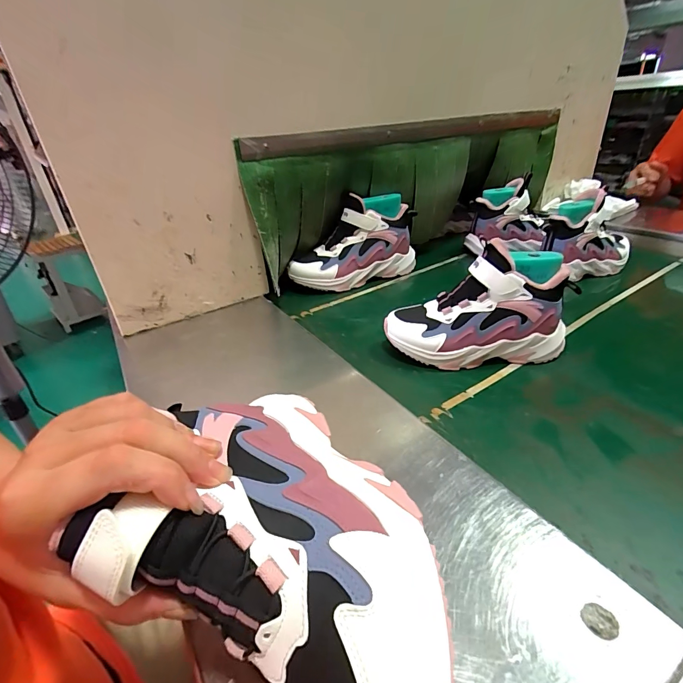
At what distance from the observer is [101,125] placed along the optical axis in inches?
23.33

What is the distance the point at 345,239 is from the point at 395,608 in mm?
637

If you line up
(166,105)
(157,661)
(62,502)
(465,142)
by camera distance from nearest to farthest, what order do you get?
(62,502)
(157,661)
(166,105)
(465,142)

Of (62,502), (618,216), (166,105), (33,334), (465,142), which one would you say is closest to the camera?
(62,502)

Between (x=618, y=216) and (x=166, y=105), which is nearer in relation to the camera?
(x=166, y=105)

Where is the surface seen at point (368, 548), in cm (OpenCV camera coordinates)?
(1.2, 9.2, 17.0)

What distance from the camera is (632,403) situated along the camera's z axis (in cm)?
41.4

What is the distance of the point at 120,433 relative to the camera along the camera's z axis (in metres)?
0.18

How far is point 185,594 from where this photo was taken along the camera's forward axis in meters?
0.17

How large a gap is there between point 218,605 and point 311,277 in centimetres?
59.1

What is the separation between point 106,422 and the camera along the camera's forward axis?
185 mm

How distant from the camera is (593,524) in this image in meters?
0.30

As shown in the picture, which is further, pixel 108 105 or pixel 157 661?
pixel 108 105

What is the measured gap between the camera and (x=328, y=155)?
630mm

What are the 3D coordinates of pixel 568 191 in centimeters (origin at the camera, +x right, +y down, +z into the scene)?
(61.2, -40.4, 102.4)

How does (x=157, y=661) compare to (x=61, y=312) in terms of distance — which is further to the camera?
(x=61, y=312)

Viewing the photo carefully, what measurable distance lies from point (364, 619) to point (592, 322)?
57.9 centimetres

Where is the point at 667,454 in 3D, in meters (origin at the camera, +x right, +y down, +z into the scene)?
(0.305, 0.106, 0.356)

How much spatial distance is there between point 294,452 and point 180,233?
447mm

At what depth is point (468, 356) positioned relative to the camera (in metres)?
0.49

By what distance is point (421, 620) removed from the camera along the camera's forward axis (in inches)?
6.06

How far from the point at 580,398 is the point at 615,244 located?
0.47 metres

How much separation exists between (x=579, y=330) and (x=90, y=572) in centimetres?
60.7
